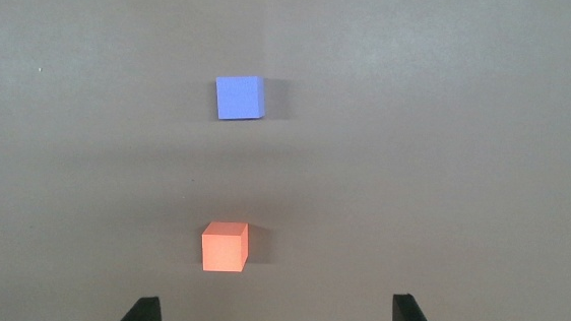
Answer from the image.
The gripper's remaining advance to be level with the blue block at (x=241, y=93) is 418 millimetres.
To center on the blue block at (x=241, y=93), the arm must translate left.
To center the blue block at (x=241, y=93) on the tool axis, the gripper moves 74 millimetres left and 106 millimetres up.
